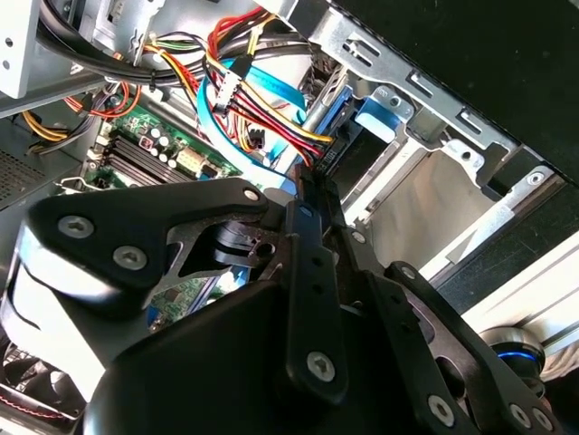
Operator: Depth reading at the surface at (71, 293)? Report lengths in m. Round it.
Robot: 0.07
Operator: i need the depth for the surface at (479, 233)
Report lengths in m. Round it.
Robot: 0.14
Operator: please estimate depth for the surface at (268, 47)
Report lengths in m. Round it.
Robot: 0.22
